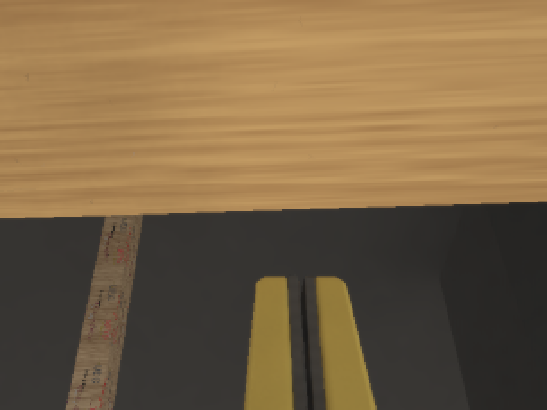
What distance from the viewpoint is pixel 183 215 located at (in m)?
1.585

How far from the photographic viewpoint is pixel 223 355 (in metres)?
2.218

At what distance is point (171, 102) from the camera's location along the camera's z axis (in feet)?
0.709

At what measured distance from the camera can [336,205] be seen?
0.262m

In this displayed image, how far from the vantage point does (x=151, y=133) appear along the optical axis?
0.227 m

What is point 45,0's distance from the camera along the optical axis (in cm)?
18.4

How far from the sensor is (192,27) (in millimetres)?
193

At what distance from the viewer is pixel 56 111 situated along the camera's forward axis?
0.715 feet

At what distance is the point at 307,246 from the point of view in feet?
5.574
